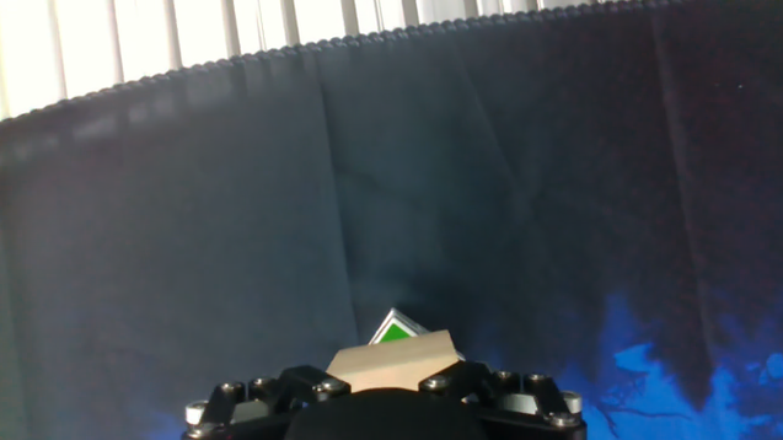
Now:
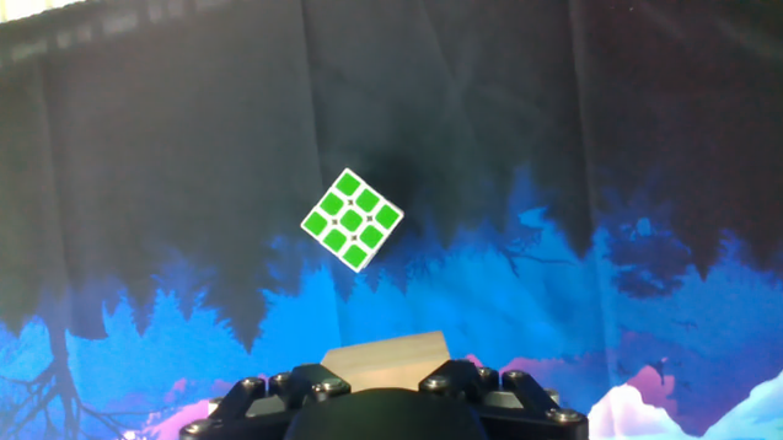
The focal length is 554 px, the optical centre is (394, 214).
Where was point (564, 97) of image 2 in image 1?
[663, 202]
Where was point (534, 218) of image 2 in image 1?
[634, 359]
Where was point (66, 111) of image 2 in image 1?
[28, 241]
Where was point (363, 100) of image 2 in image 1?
[404, 213]
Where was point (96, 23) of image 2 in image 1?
[64, 129]
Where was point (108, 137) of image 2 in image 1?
[81, 272]
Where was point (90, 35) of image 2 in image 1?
[56, 141]
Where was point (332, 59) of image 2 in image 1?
[363, 163]
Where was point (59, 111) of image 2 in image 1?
[19, 241]
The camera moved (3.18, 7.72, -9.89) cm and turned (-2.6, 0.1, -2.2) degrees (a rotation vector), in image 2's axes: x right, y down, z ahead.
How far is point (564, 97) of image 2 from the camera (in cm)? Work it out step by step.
Match in image 1: (663, 202)
Lens distortion: small
Without the rotation = (663, 202) rotated by (2.6, -0.1, 2.2) degrees = (663, 187)
Parallax in x = 663 - 564 = 99 px
Pixels from centre = 663 - 394 = 269 px
Depth = (focal length · move right - pixels from centre · move ahead) / parallax = (554 · 3.18 - 269 · (-9.89)) / 99 = (1761.72 - (-2660.41)) / 99 = 4422.13 / 99 = 44.7 cm
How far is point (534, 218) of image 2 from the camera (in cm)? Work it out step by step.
Match in image 1: (634, 359)
Lens distortion: small
Without the rotation = (634, 359) rotated by (2.6, -0.1, 2.2) degrees = (625, 341)
Parallax in y = 341 - 218 = 123 px
Pixels from centre = 341 - 214 = 127 px
Depth = (focal length · move down - pixels from centre · move ahead) / parallax = (554 · 7.72 - 127 · (-9.89)) / 123 = (4276.88 - (-1256.03)) / 123 = 5532.91 / 123 = 45.0 cm
